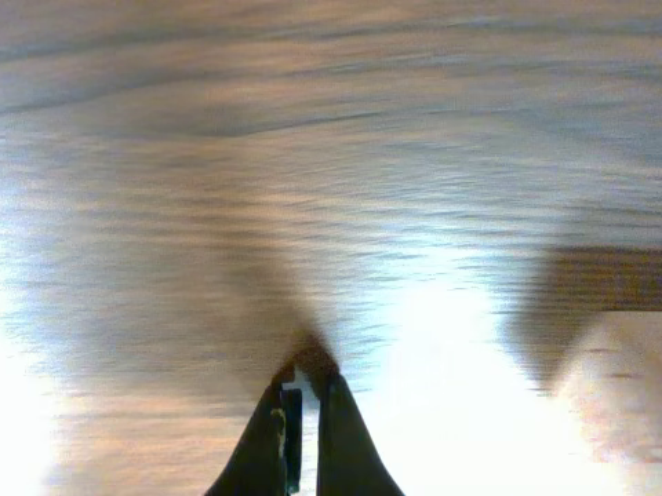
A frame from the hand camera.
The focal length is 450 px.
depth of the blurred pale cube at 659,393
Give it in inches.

3.4

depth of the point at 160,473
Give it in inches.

4.0

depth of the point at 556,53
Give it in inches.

2.6

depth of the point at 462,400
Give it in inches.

4.1

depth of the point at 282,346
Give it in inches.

3.4

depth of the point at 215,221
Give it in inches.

2.8

